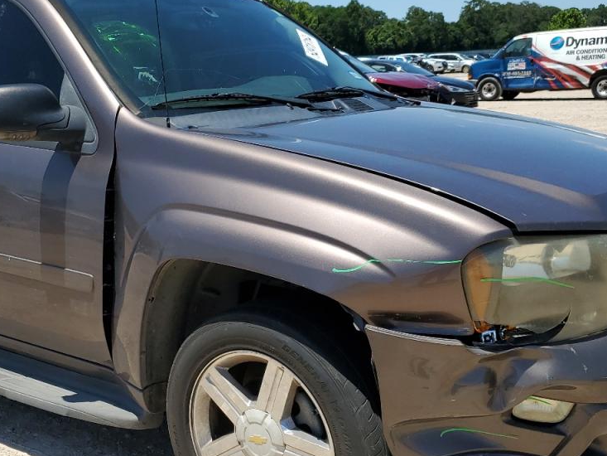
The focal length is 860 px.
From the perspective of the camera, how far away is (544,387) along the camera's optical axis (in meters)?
2.27

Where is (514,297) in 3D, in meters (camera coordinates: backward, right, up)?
(-2.29, 0.54, -0.18)

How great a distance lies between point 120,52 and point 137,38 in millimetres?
133

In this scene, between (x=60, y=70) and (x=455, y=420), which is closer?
(x=455, y=420)

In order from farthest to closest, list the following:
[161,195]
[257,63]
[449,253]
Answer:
[257,63] → [161,195] → [449,253]

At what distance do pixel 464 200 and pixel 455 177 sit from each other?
16 centimetres

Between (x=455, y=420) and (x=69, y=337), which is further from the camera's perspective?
(x=69, y=337)

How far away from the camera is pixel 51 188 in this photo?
299cm

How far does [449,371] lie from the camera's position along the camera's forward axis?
2274mm

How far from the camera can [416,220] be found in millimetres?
2314

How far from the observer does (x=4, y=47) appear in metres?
3.32

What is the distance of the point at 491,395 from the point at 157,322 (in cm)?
114

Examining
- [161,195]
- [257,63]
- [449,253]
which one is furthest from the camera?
[257,63]

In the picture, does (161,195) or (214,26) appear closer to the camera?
(161,195)

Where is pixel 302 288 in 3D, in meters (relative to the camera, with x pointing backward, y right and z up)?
(-2.64, 0.00, -0.18)

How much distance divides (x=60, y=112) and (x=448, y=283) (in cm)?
147

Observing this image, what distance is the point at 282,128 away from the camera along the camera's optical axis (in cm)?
297

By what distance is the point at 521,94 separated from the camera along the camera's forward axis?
32.3m

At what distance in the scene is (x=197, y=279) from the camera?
282 cm

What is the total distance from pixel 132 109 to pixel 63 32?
1.52 ft

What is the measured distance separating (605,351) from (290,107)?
1475 mm

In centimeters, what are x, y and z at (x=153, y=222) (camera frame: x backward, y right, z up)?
(-274, -48, 2)

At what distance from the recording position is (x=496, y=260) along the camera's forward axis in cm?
227
